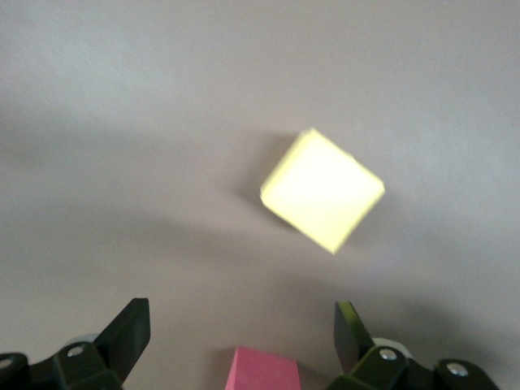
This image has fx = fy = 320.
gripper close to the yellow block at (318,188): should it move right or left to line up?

right

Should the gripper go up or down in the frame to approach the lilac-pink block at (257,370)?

down

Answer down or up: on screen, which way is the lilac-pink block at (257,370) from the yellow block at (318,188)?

down

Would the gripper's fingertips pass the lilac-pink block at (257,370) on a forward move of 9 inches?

Yes.

